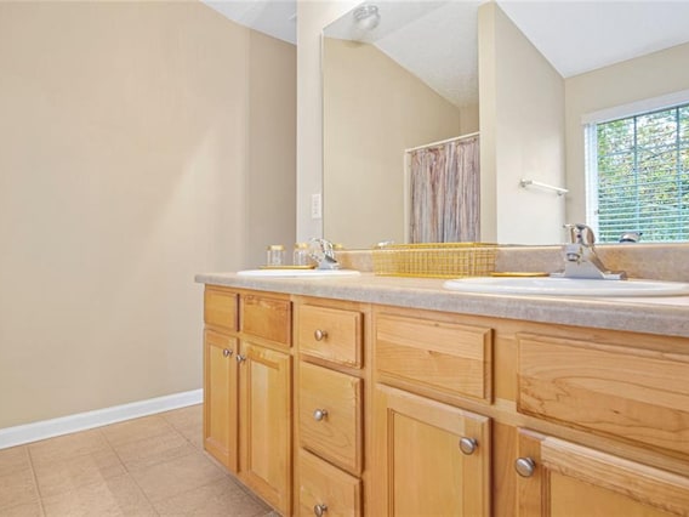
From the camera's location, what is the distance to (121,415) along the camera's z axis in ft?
7.90

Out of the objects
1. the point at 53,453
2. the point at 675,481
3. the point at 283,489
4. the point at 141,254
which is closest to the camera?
the point at 675,481

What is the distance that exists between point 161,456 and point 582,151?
2081mm

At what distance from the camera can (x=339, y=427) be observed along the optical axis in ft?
3.64

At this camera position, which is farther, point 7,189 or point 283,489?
point 7,189

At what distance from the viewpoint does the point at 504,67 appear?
1.45m

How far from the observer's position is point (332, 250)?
2037 millimetres

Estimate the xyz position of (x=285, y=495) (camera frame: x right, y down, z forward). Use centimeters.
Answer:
(-18, 71, 130)

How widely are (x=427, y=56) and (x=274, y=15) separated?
1.54 meters

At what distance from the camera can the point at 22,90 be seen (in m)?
2.10

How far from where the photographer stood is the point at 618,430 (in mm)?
622

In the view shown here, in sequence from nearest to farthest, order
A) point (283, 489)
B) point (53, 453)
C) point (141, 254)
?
point (283, 489) → point (53, 453) → point (141, 254)

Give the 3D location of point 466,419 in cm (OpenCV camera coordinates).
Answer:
(23, 30, 82)

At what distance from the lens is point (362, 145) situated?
1.99 metres

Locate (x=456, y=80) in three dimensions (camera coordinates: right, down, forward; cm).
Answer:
(41, -65, 159)

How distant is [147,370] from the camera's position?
8.30 feet

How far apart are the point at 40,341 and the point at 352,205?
5.59ft

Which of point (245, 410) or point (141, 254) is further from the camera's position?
point (141, 254)

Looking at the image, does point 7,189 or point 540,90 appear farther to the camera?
point 7,189

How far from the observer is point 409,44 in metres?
1.82

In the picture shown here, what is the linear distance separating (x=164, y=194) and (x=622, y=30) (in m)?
2.33

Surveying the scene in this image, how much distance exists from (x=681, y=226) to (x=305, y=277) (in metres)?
1.02

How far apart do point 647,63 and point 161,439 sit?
8.02ft
